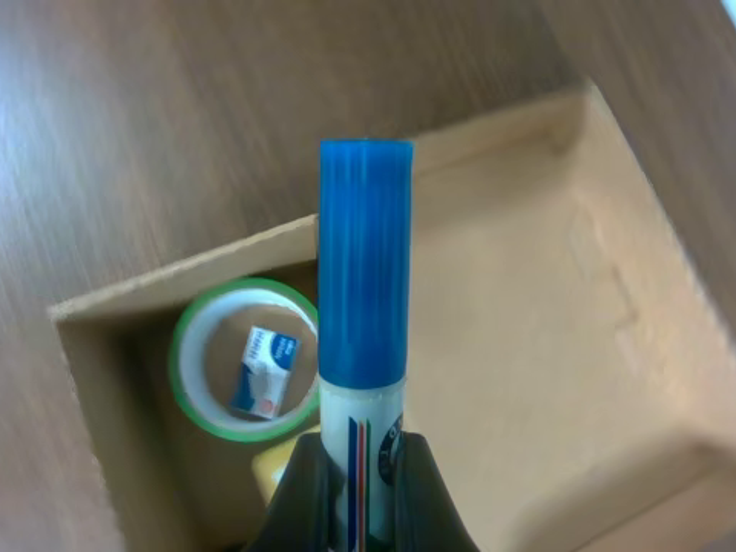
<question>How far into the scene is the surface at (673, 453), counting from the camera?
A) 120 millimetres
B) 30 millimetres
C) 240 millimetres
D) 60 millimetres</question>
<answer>C)</answer>
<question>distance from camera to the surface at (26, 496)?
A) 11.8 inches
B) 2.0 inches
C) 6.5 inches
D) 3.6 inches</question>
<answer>A)</answer>
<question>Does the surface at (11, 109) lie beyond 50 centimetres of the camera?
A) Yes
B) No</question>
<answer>B)</answer>
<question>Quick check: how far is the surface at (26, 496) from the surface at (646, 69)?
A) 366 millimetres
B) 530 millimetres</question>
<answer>B)</answer>
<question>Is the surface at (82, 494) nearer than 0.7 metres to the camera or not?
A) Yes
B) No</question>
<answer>A)</answer>
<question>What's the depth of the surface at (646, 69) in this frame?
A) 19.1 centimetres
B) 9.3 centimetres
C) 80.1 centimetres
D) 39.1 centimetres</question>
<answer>D)</answer>
